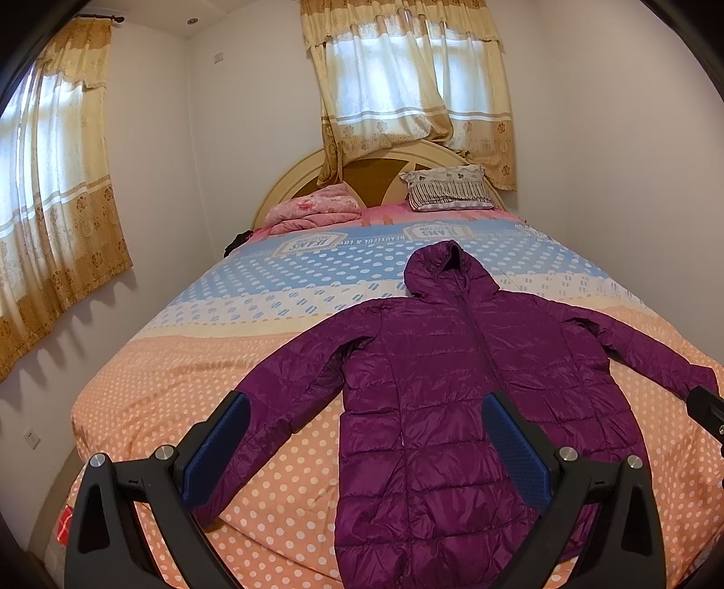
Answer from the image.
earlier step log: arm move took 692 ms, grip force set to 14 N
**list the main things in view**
A bed with a headboard, a jacket, a pillow, folded pink bedding, curtains, windows and gripper fingers.

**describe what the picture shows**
A wide-angle view of a bedroom where a purple hooded jacket is spread out on a polka-dot bed, with gripper fingers in the foreground.

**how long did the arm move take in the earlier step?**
The arm move took 692 ms.

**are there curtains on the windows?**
Yes, there are.

**Work out how far point (185, 391) is from the purple quilted hooded jacket at (452, 385). Measure in centimetres.**
About 46.6 cm.

